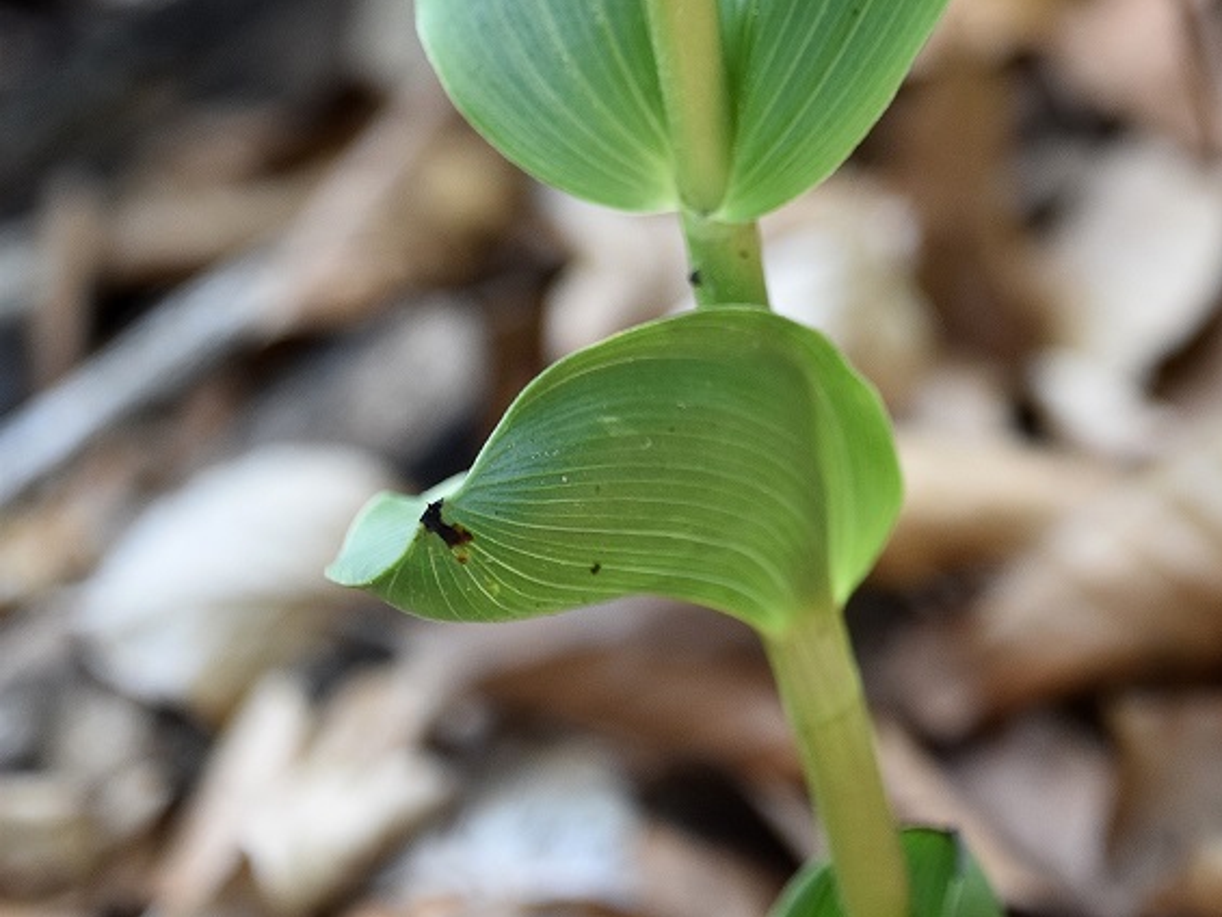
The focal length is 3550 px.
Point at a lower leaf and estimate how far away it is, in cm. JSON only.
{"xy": [652, 481], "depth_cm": 28.9}
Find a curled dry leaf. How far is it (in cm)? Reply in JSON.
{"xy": [1212, 559], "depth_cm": 42.2}
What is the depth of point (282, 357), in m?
0.514
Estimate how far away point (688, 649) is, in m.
0.429
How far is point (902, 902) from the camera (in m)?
0.323
